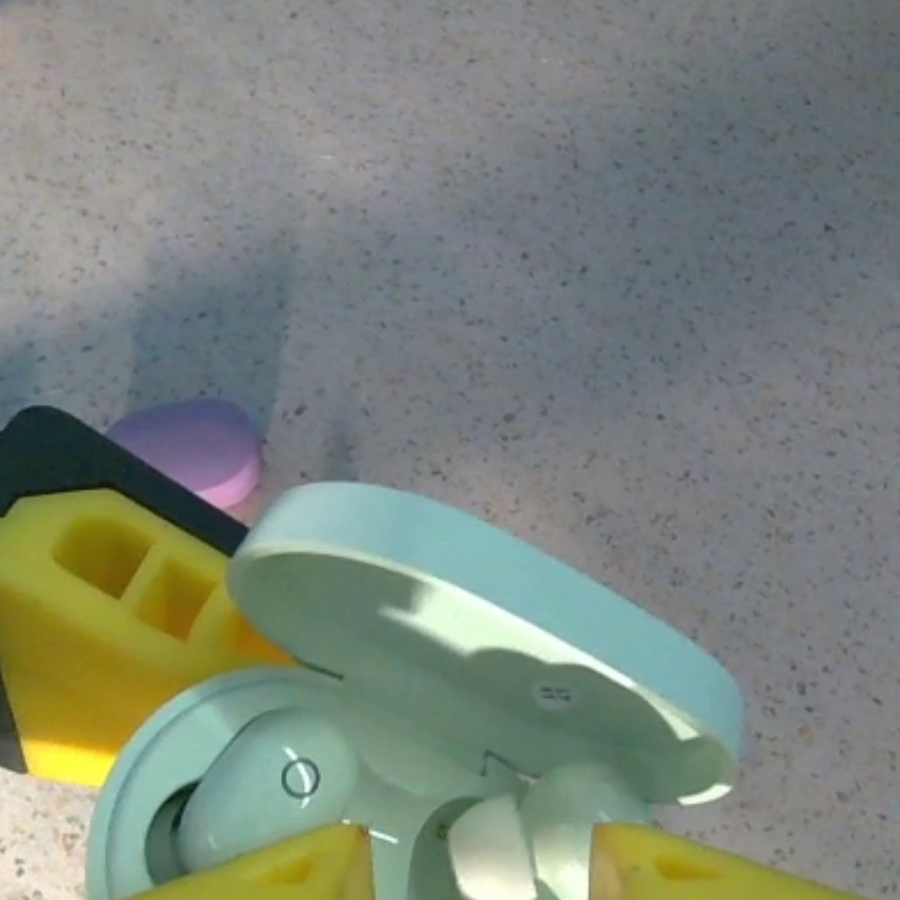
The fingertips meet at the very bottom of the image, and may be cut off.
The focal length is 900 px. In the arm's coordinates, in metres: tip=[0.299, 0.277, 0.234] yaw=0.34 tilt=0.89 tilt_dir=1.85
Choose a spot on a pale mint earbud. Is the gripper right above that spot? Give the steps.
Pale mint earbud: pixel (285, 779)
Where the gripper would land: (475, 876)
Error right in the picture: about -0.021 m
Error up in the picture: about 0.010 m
Picture right, in the arm's axes = (cos(yaw), sin(yaw)) = (cos(0.34), sin(0.34)) = (0.943, 0.333)
Picture up, in the arm's axes = (-sin(yaw), cos(yaw)) = (-0.333, 0.943)
Move = error right * picture right + error up * picture up = -0.021 * (0.943, 0.333) + 0.010 * (-0.333, 0.943) = (-0.023, 0.002) m
Goal = tip + move = (0.299, 0.277) + (-0.023, 0.002) = (0.276, 0.279) m
Distance to move = sqrt((-0.023)^2 + 0.002^2) = 0.023 m
Lined up (within 0.02 m)? 0.023 >= 0.02, so no
